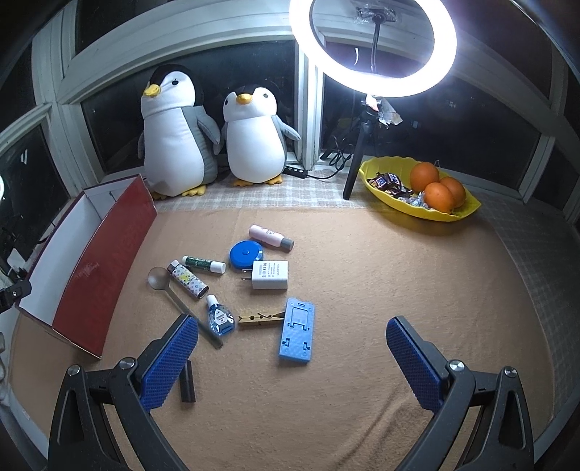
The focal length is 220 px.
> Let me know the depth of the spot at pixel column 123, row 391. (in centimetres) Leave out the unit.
5
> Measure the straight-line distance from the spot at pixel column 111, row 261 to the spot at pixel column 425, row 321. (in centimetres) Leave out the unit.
47
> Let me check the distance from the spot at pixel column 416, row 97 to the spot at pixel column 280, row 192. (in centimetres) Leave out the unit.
42
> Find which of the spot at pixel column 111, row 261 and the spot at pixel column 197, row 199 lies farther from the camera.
spot at pixel column 197, row 199
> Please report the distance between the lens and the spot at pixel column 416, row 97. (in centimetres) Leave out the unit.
38
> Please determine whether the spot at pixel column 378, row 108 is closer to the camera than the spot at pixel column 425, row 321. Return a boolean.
False
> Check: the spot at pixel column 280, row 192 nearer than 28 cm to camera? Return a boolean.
False
